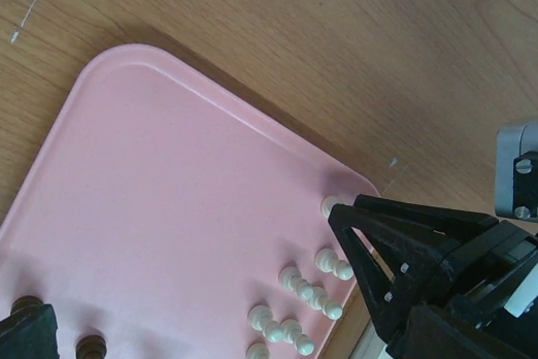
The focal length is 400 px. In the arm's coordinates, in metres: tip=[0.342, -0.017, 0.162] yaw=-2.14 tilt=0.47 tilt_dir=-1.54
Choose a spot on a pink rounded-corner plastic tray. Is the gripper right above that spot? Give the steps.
Pink rounded-corner plastic tray: pixel (167, 200)
Spot straight below the gripper: (133, 204)
Offset right in the picture ≈ 0.019 m
Offset up in the picture ≈ 0.000 m
Picture right, in the arm's axes = (cos(yaw), sin(yaw)) = (cos(-2.14), sin(-2.14)) = (-0.539, -0.842)
Picture up, in the arm's axes = (-sin(yaw), cos(yaw)) = (0.842, -0.539)
Move = offset right × picture right + offset up × picture up = 0.019 × (-0.539, -0.842) + 0.000 × (0.842, -0.539) = (-0.010, -0.016) m
New position = tip + move = (0.342, -0.017) + (-0.010, -0.016) = (0.332, -0.033) m
Distance to move = √((-0.010)² + (-0.016)²) = 0.019 m
Lined up (within 0.02 m)? 0.019 < 0.02, so yes
